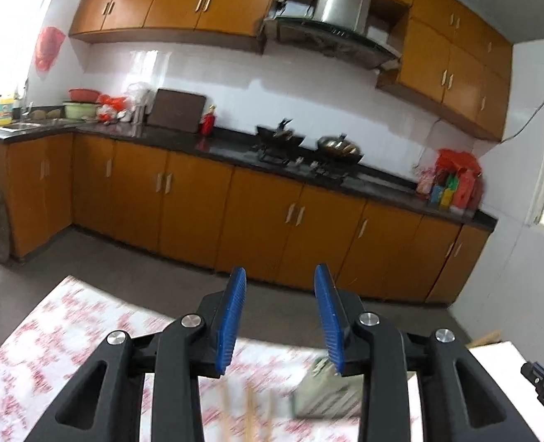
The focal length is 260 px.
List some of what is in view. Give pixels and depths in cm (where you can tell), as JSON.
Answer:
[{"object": "red-and-white floral cloth", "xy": [54, 344]}, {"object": "pale green utensil holder", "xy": [326, 390], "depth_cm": 24.7}]

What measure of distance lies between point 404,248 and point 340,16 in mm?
1560

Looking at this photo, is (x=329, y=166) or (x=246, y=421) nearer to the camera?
(x=246, y=421)

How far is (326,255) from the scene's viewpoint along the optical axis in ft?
4.922

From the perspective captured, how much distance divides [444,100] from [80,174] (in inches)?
98.38

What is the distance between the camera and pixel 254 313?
4.456 feet

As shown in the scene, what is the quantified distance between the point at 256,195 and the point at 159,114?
104.3cm

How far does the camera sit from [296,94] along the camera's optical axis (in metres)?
1.673

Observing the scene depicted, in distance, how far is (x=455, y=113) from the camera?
1358 mm

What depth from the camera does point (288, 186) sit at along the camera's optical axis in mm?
1342

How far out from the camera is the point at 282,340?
1213 mm

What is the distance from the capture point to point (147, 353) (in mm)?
71

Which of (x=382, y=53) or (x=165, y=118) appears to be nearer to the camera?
(x=382, y=53)

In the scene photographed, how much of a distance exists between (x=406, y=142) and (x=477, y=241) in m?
0.980

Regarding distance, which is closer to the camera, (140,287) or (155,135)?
(140,287)

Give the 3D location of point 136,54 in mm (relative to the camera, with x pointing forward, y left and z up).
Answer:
(1546, 1130, 1341)

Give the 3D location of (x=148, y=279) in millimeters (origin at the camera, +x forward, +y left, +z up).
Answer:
(1346, 726, -351)

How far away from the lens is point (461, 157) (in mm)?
1639
